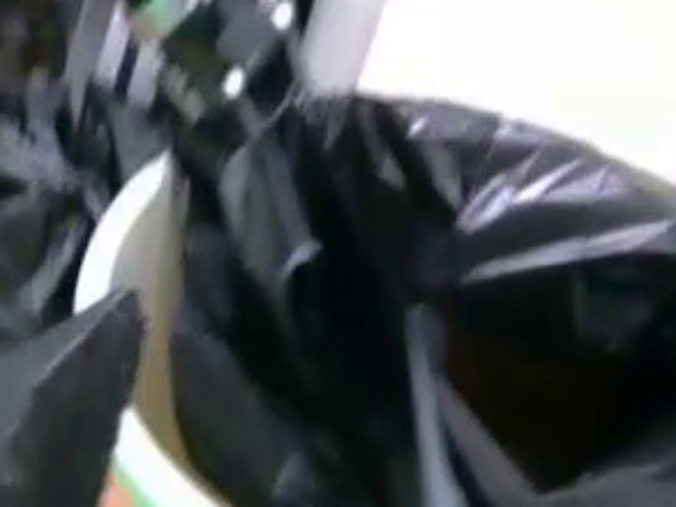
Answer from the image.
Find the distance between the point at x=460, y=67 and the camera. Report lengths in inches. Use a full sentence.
Seen from the camera, the point at x=460, y=67 lies at a depth of 29.2 inches.
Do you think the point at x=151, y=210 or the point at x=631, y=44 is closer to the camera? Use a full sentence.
Looking at the point at x=151, y=210 and the point at x=631, y=44, what sits nearer the lens is the point at x=151, y=210.
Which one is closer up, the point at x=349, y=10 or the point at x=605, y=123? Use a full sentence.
Checking the point at x=349, y=10 against the point at x=605, y=123, the one with less depth is the point at x=605, y=123.
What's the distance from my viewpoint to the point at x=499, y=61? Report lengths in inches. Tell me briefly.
The depth of the point at x=499, y=61 is 27.6 inches.
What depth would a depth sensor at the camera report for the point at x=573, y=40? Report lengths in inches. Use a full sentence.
In this image, the depth of the point at x=573, y=40 is roughly 25.1 inches.
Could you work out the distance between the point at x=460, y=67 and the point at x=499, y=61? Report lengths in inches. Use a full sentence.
The point at x=499, y=61 lies at a distance from the point at x=460, y=67 of about 2.0 inches.
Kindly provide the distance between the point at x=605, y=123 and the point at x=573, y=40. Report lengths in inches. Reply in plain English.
Straight-line distance, the point at x=605, y=123 to the point at x=573, y=40: 2.9 inches.
